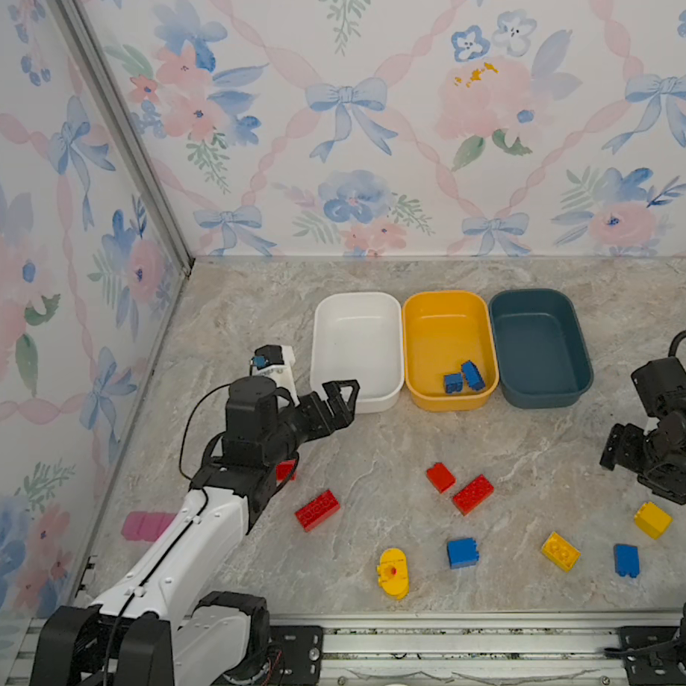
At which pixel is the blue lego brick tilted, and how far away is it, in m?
(474, 379), 1.002 m
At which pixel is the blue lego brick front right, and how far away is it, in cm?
(626, 555), 84.2 cm
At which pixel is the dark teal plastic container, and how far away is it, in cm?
(543, 356), 106.6 cm
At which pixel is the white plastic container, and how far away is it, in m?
(347, 327), 1.142 m
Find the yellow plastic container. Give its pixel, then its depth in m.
(449, 352), 1.060 m
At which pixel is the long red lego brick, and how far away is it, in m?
(314, 513), 0.867 m
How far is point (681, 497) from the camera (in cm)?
76.8
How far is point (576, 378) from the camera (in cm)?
102.7
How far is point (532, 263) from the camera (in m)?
1.232
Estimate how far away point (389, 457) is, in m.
0.947
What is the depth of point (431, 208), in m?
1.172
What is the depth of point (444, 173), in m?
1.103
